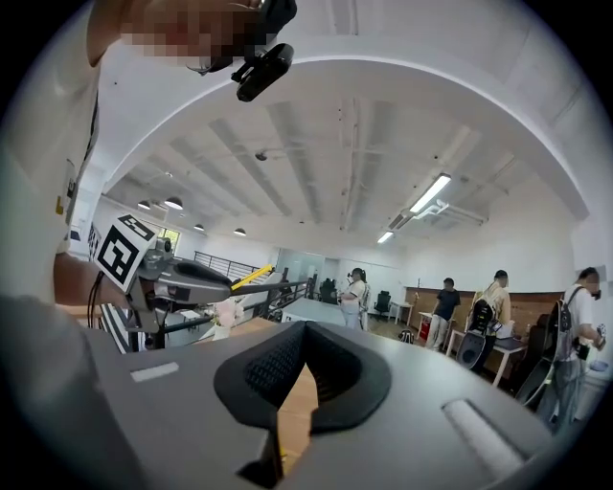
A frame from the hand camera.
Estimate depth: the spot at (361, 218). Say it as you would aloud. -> four hundred ninety-five centimetres
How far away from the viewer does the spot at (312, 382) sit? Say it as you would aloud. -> fifty-four centimetres
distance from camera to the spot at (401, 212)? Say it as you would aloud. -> two hundred eighty-five centimetres
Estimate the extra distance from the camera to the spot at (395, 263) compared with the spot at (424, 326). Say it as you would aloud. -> two hundred forty-five centimetres
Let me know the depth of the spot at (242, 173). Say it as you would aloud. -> three hundred eighty-nine centimetres
